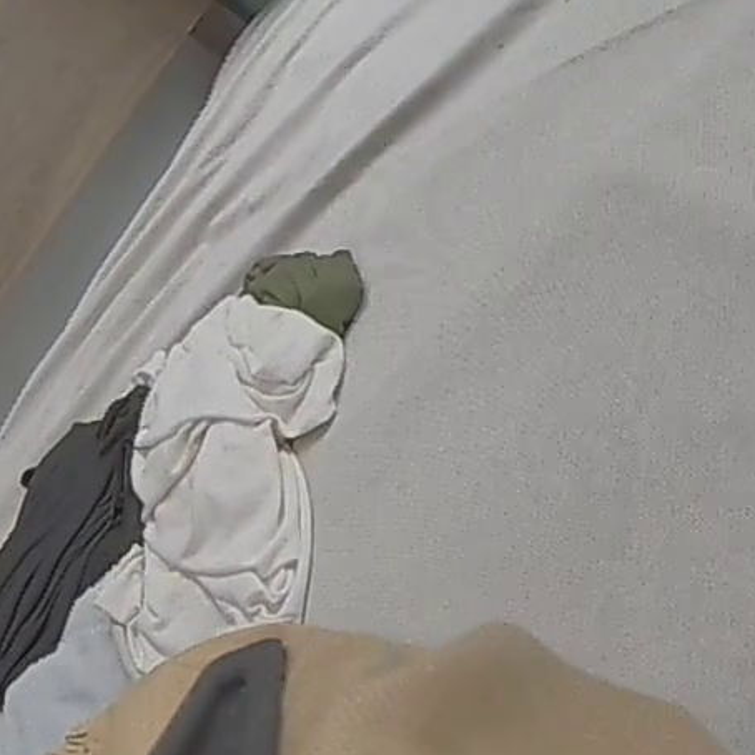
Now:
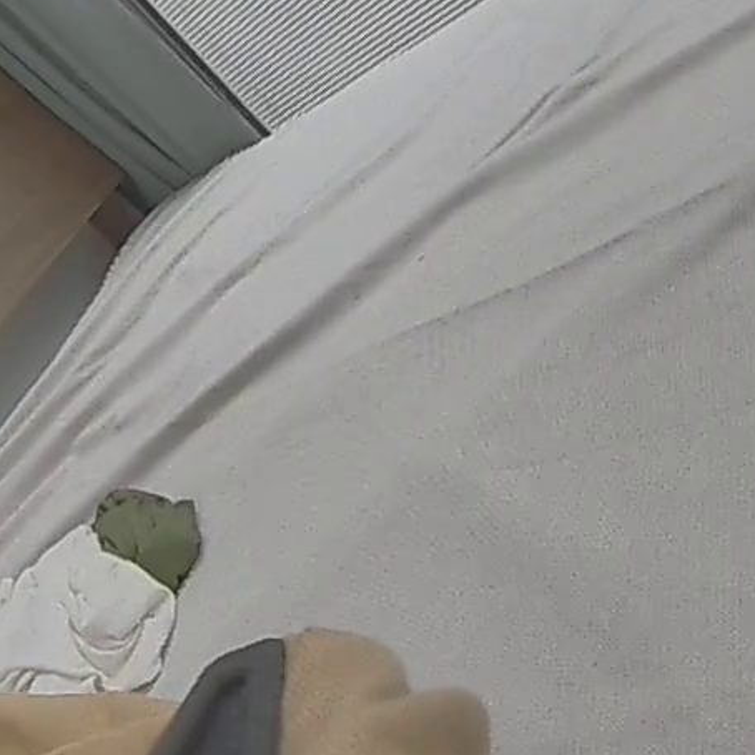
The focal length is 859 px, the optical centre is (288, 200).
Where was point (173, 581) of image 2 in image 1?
[340, 325]
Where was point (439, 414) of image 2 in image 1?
[612, 130]
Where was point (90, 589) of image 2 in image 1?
[254, 342]
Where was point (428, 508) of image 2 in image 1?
[613, 213]
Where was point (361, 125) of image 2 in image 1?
out of view
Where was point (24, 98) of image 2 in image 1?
out of view
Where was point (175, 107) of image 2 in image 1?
out of view
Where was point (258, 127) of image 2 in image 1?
out of view
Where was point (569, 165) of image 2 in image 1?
out of view
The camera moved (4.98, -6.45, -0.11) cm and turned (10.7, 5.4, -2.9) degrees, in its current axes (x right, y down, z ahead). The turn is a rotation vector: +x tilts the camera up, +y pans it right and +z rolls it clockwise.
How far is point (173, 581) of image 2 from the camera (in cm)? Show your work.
In image 1: (340, 325)
Lens distortion: too large to triangulate
Depth ≈ 53.3 cm
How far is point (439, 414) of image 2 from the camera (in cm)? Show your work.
In image 1: (612, 130)
Lens distortion: too large to triangulate
Depth ≈ 47.7 cm
